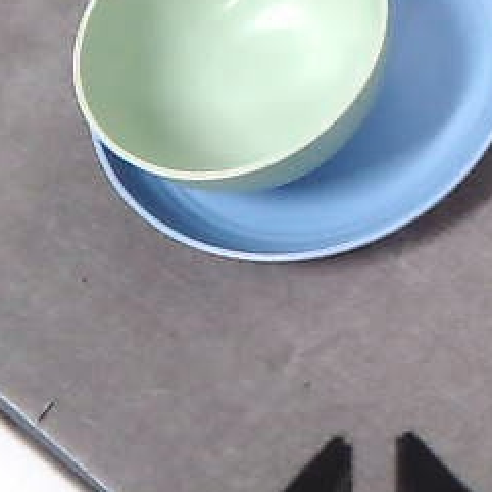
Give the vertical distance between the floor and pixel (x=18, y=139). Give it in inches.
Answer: 0.0 inches
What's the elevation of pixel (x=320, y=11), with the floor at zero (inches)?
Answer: 0.7 inches
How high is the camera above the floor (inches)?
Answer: 14.1 inches
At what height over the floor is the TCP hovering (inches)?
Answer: 9.2 inches
